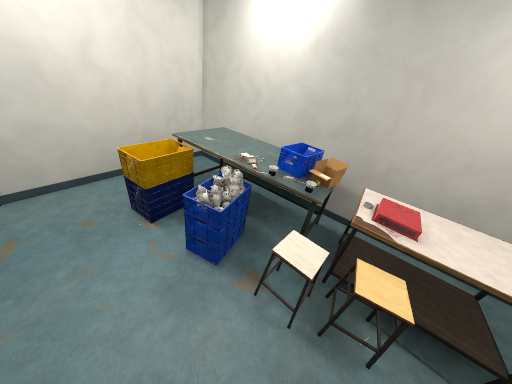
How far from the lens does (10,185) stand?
186.7 cm

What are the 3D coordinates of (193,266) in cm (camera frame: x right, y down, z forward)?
(-56.5, 67.3, 164.1)

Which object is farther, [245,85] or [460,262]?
[245,85]

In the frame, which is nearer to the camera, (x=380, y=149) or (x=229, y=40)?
(x=380, y=149)

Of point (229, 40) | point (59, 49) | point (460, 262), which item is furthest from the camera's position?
point (229, 40)

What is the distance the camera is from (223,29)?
8.451 feet

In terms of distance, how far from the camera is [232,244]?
189.8cm

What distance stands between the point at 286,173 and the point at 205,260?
112.8cm

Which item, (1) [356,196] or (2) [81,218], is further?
(1) [356,196]

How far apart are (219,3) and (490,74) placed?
3.055 metres

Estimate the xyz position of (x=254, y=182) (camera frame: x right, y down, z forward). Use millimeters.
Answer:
(-23, -148, 2827)

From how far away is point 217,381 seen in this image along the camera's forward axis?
1.055 metres

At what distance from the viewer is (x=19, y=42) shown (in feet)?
5.152

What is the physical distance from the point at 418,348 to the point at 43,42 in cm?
409.4

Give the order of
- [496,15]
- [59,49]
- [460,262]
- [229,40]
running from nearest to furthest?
[460,262] → [496,15] → [59,49] → [229,40]

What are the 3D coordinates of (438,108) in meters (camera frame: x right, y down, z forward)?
(1.672, -0.765, 1.664)

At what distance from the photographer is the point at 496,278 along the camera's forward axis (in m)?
1.066

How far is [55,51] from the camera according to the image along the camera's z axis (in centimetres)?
174.4

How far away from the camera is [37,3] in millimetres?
1562

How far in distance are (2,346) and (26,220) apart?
1228mm

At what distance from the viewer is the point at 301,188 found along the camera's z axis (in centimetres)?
153.6

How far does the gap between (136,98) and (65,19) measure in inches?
33.04

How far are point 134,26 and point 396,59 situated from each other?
285.8 cm
